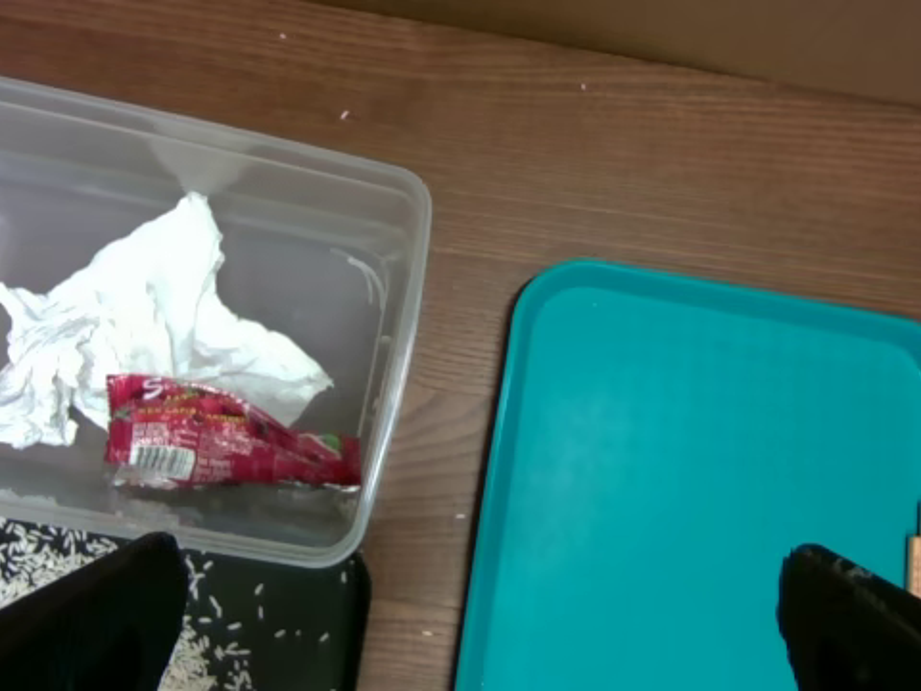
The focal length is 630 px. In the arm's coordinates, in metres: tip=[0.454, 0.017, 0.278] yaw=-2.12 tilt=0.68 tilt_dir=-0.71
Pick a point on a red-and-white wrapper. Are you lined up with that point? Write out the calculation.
Red-and-white wrapper: pixel (190, 438)
Going straight down, the gripper lands at: (422, 503)
Gap right in the image ~ -0.124 m
Gap up in the image ~ 0.033 m
Image right, in the arm's axes = (cos(yaw), sin(yaw)) = (cos(-2.12), sin(-2.12)) = (-0.522, -0.853)
Image up, in the arm's axes = (-sin(yaw), cos(yaw)) = (0.853, -0.522)
Move = gap right * image right + gap up * image up = -0.124 * (-0.522, -0.853) + 0.033 * (0.853, -0.522) = (0.093, 0.089) m
Target = tip + move = (0.454, 0.017) + (0.093, 0.089) = (0.547, 0.106) m
Distance to move = sqrt(0.093**2 + 0.089**2) = 0.129 m
Lined up (within 0.02 m)? 0.129 >= 0.02, so no
